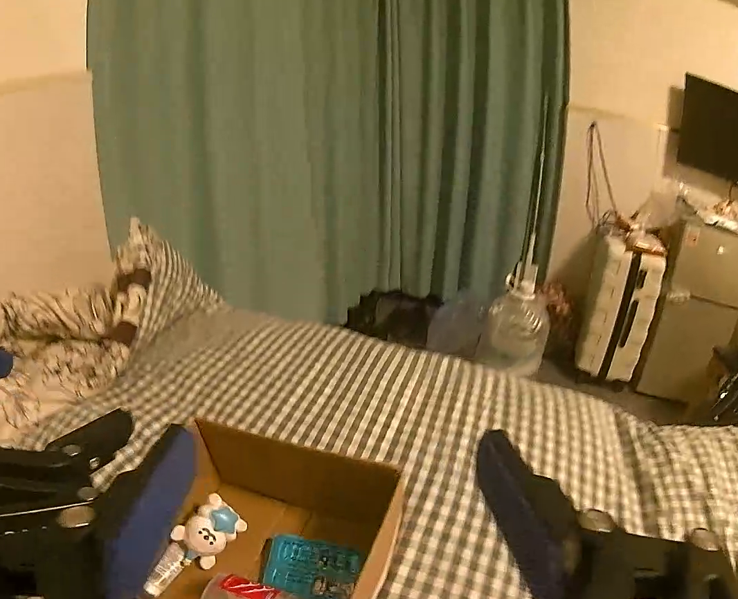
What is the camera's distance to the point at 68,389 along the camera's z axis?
1.624ft

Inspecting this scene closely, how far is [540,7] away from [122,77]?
1.888 metres

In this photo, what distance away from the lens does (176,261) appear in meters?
0.720

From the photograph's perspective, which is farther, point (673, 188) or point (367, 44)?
point (367, 44)

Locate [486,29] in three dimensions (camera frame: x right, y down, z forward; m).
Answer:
(0.595, -1.320, 1.735)

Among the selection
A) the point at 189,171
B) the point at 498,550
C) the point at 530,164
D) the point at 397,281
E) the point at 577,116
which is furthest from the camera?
the point at 397,281

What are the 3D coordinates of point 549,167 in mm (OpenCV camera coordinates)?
(892, -652, 1903)

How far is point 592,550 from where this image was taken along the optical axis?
7.8 centimetres

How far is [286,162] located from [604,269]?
128.2cm

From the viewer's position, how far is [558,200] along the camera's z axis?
6.310 feet

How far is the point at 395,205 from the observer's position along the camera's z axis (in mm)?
2268

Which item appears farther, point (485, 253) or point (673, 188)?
point (485, 253)

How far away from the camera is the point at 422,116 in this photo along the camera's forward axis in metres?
2.054

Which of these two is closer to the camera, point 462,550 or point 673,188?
point 462,550

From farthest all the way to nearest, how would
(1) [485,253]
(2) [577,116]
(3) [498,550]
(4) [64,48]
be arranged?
(1) [485,253], (2) [577,116], (4) [64,48], (3) [498,550]

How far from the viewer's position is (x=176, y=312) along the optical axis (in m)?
0.757

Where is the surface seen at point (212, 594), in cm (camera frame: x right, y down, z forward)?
(-12.9, 25.1, 28.2)

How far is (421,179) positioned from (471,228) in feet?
1.212

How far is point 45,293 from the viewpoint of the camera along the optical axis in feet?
1.902

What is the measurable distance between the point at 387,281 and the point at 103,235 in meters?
1.805

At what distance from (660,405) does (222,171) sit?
198.6cm

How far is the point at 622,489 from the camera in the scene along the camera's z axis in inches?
16.63

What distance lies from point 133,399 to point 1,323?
28.9 centimetres
